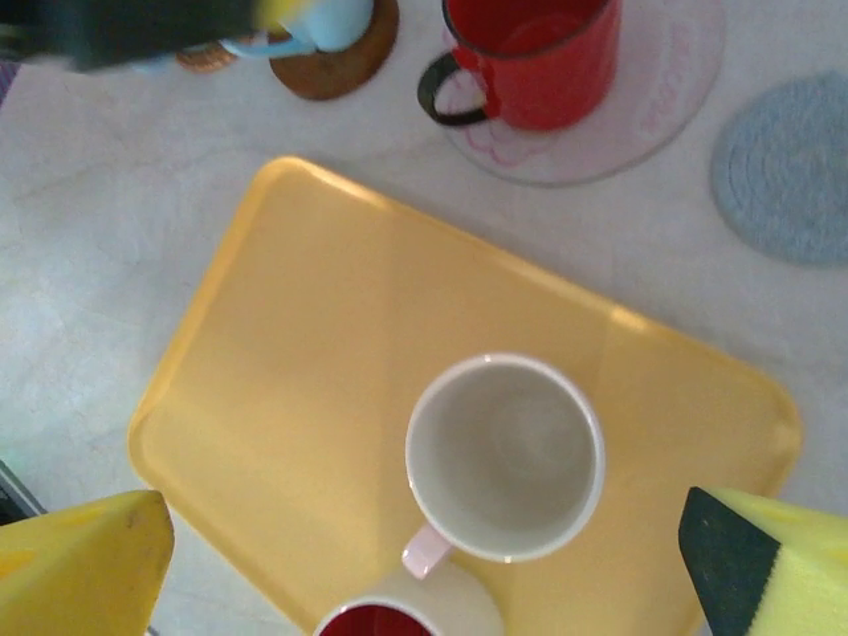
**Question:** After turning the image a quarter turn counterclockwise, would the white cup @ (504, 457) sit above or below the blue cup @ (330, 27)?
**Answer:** above

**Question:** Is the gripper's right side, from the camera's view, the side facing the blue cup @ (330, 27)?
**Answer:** no

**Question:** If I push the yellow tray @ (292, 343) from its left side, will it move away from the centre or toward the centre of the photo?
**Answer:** toward the centre

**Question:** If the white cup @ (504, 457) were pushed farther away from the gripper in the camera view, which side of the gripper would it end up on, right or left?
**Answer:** right

